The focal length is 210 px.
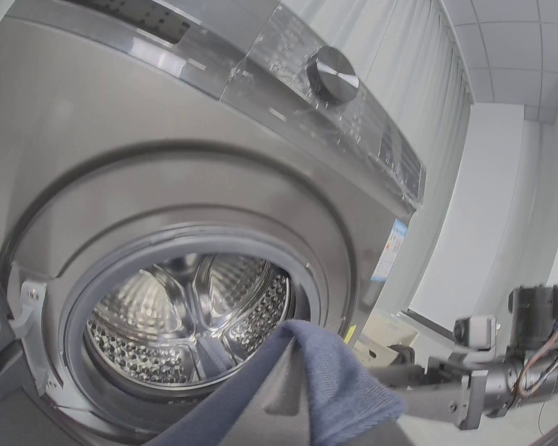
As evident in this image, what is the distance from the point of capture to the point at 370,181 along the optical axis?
25.9 centimetres

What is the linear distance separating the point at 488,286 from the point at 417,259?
92.1 cm

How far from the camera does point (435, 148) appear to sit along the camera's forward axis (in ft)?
4.530

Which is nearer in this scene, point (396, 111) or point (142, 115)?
point (142, 115)

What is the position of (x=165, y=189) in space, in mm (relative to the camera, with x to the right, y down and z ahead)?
(-91, -26, 159)

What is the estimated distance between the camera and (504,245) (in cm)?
144.0

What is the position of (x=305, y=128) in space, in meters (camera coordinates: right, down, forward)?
(0.024, -0.090, 0.189)

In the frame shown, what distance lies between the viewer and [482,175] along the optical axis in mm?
1688

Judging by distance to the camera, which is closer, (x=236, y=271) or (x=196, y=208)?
(x=196, y=208)

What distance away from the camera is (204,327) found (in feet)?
1.766

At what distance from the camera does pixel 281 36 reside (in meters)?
0.149

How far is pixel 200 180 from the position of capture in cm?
17.1

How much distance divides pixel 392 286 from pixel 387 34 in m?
1.836

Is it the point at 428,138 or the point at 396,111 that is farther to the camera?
the point at 428,138

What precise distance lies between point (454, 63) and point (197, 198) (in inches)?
104.51

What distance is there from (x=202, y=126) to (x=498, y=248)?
2.700 metres

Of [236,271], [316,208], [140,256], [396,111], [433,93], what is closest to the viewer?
[140,256]

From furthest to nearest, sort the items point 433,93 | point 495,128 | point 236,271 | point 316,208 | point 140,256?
1. point 495,128
2. point 433,93
3. point 236,271
4. point 316,208
5. point 140,256

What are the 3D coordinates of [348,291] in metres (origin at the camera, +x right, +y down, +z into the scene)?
(0.108, 0.111, 0.316)

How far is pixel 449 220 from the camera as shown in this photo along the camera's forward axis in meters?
1.906

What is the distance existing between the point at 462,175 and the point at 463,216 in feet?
1.646

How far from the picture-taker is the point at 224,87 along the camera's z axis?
145 mm

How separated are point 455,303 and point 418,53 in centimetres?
236.8
